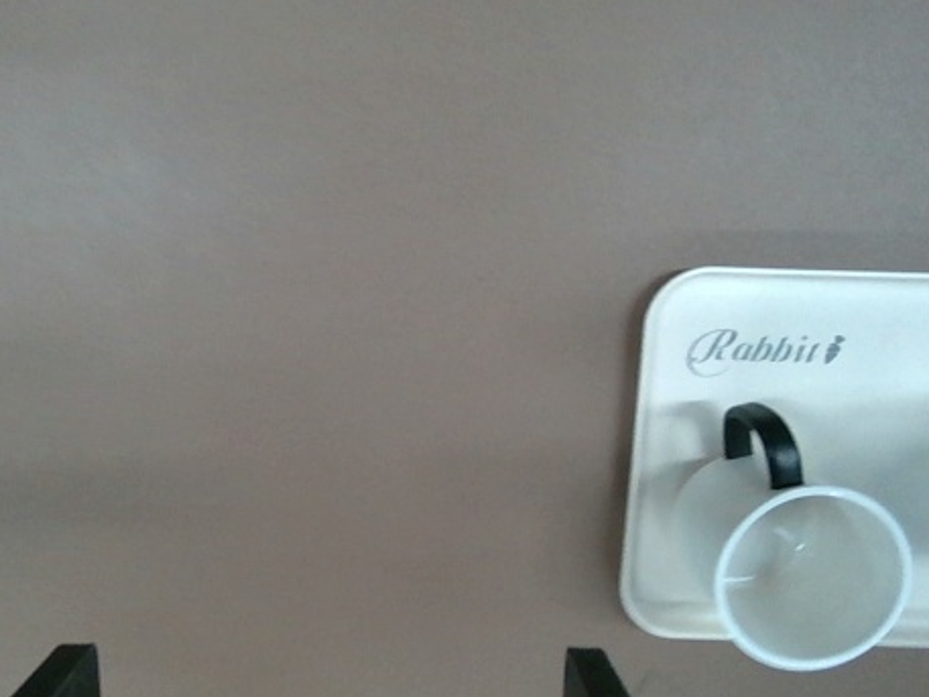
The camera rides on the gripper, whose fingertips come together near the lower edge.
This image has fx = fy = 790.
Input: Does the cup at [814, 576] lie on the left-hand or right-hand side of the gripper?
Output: right
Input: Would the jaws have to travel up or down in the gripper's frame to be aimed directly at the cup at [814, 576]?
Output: down
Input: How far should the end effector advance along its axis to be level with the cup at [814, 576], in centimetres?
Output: about 28.5 centimetres
